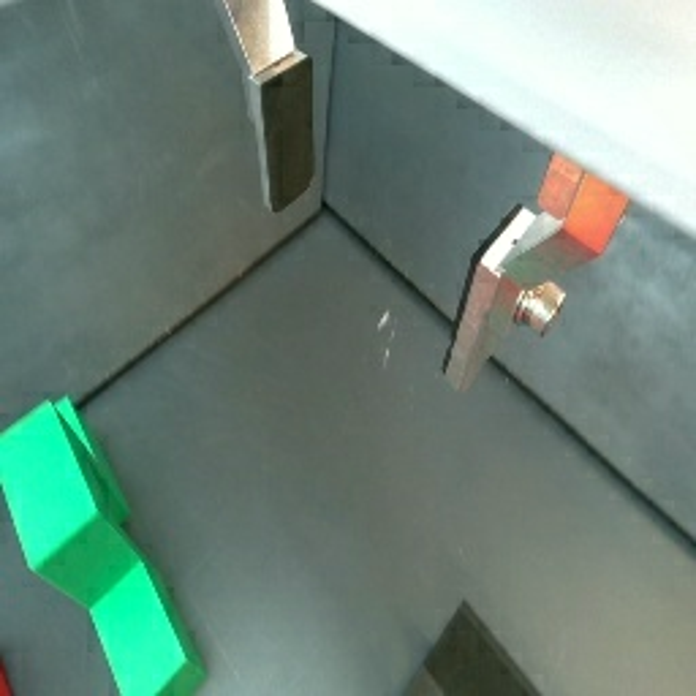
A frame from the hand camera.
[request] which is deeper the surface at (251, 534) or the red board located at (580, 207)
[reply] the surface at (251, 534)
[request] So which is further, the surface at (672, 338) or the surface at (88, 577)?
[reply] the surface at (672, 338)
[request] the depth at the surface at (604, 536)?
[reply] 29.1 cm
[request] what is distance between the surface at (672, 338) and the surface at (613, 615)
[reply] 13.8 cm
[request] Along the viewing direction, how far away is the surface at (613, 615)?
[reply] 26.8 cm
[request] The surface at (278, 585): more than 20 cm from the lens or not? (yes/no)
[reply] yes
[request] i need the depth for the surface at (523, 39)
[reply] 6.5 cm
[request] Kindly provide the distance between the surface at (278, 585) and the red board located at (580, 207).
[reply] 24.6 cm
